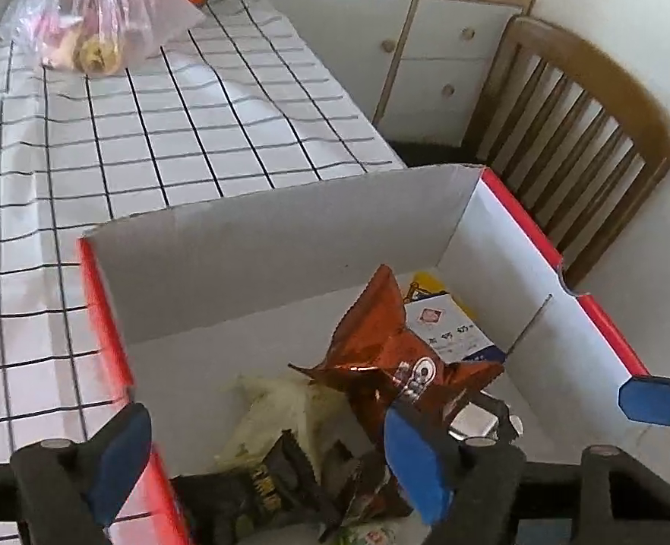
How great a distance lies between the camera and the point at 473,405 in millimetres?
333

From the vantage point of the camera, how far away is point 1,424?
0.294 metres

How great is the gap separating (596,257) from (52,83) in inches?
35.69

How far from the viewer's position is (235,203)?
12.32 inches

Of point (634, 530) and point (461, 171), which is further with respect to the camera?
point (461, 171)

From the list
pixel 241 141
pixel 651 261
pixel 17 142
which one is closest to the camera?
pixel 17 142

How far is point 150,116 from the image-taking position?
524 millimetres

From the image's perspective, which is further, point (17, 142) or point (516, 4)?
point (516, 4)

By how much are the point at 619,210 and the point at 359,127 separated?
566 mm

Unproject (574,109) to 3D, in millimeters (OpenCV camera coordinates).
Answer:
(462, -307, 986)

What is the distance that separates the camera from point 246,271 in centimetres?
35.8

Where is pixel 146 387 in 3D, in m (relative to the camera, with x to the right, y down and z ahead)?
(-0.118, 0.073, 0.340)

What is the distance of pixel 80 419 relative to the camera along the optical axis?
1.027 ft

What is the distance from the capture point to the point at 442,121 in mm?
1171

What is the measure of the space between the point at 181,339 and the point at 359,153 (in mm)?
279

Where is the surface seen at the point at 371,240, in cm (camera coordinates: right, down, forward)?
(2.5, -2.2, 39.9)

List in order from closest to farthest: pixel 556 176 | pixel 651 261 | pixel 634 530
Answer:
pixel 634 530 → pixel 651 261 → pixel 556 176

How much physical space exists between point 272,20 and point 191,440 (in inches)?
23.29

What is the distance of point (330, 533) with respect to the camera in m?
0.295

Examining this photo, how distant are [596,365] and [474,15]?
856mm

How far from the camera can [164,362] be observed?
1.164 ft

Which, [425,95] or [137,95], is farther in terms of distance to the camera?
[425,95]

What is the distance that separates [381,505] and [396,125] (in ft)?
3.055
